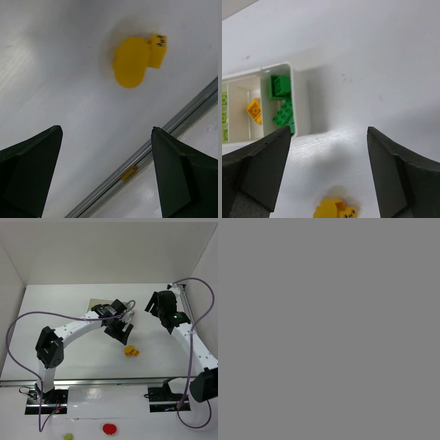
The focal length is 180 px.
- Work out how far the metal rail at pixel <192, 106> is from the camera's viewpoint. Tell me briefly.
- The range from the camera to the metal rail at pixel <192, 106> is 33.1 centimetres.
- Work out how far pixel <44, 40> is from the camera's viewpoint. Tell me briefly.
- The range from the camera to pixel <44, 40> is 21.7 centimetres.
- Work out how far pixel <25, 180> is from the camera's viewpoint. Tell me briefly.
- The range from the camera to pixel <25, 180> is 9.1 centimetres.
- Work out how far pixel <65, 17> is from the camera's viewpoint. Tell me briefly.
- The range from the camera to pixel <65, 17> is 21.2 centimetres.
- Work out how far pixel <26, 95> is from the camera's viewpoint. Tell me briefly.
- The range from the camera to pixel <26, 95> is 23.8 centimetres.
